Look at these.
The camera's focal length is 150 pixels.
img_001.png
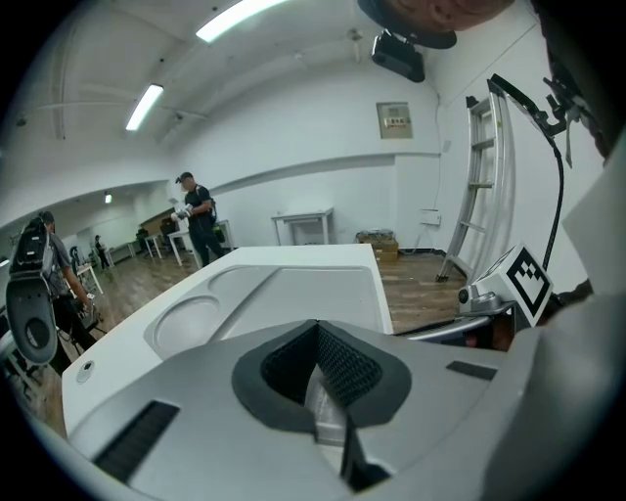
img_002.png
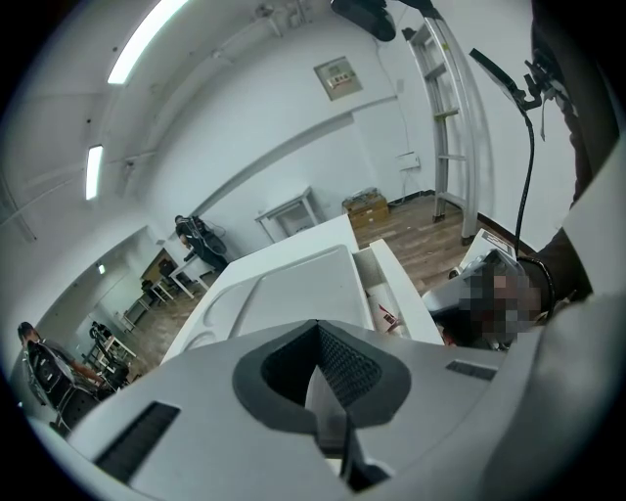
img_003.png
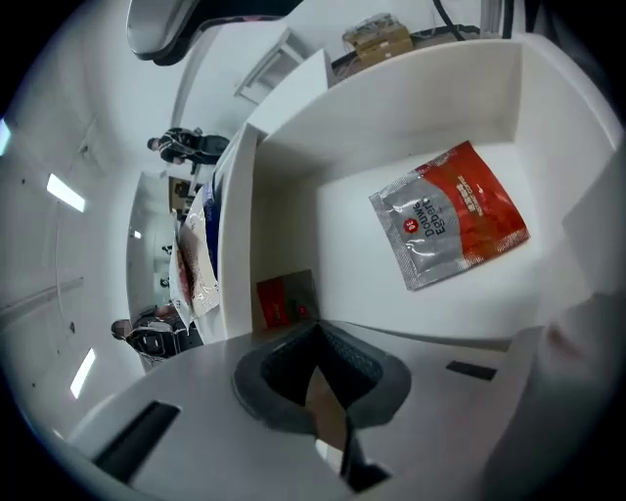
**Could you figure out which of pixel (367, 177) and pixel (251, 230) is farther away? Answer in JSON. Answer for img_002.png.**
{"value": "pixel (251, 230)"}

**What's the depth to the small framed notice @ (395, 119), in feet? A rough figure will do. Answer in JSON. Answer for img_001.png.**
{"value_ft": 5}

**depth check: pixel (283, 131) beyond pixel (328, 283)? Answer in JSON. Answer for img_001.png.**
{"value": true}

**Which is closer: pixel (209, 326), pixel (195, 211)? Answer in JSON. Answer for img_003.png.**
{"value": "pixel (195, 211)"}

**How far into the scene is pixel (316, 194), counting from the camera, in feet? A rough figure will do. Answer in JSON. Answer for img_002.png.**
{"value_ft": 7}

